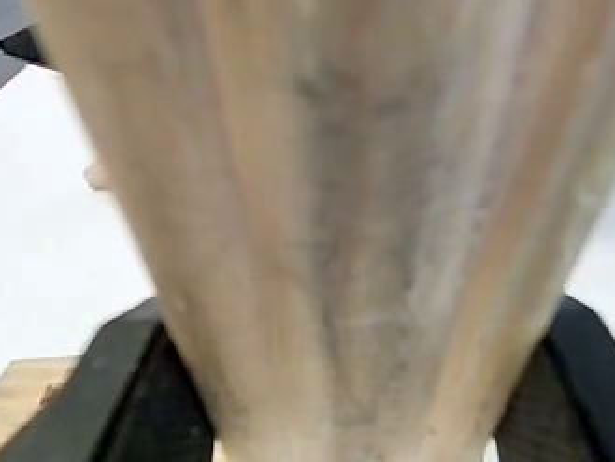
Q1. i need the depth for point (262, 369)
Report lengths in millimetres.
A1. 65

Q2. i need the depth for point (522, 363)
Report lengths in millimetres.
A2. 68

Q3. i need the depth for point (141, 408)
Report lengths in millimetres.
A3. 62

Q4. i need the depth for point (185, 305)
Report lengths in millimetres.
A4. 64

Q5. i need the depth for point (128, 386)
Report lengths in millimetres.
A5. 62

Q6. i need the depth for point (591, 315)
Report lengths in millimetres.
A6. 68

